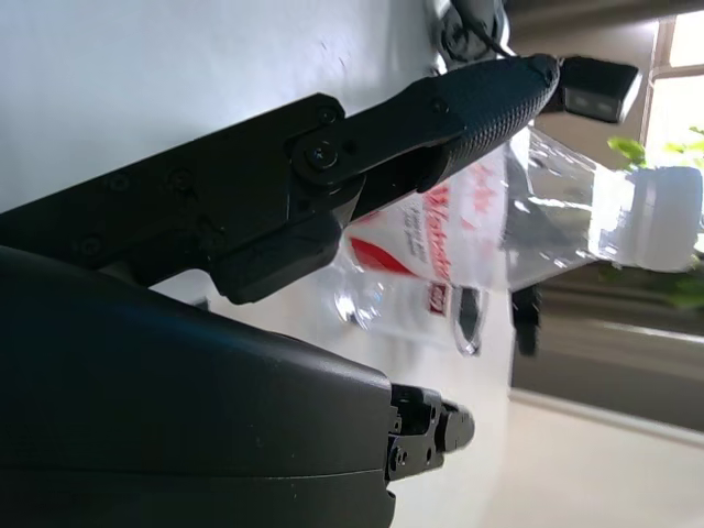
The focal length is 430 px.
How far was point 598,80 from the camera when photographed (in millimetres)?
288

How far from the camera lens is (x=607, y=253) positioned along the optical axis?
13.8 cm

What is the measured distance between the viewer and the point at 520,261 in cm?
14.8

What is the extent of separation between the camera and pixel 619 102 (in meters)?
0.280

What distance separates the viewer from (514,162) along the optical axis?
0.142 metres

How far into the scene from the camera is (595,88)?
28.7 centimetres
